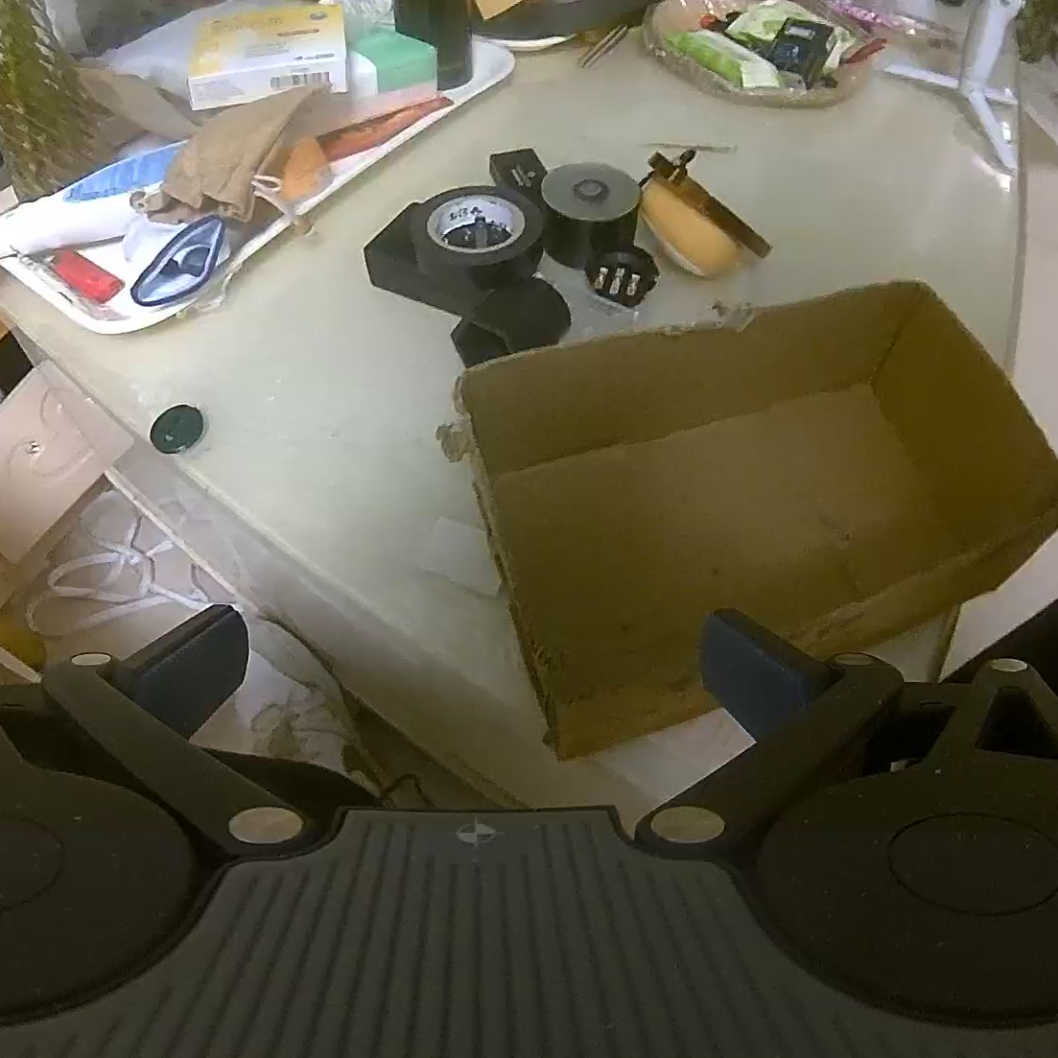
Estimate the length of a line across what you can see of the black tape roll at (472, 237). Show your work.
Actual size ≈ 6.9 cm
Edge pixels: (414, 251), (543, 225)
Size in the image = √((543 - 414)² + (251 - 225)²) = 132 px
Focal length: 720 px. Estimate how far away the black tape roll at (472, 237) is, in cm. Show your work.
Depth = focal length · actual size / size in the image = 720 · 6.9 / 132 = 37.6 cm
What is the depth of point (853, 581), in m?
0.28
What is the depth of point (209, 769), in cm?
6.9
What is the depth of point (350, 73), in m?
0.46
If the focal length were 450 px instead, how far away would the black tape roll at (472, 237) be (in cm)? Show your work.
Depth = focal length · actual size / size in the image = 450 · 6.9 / 132 = 23.5 cm
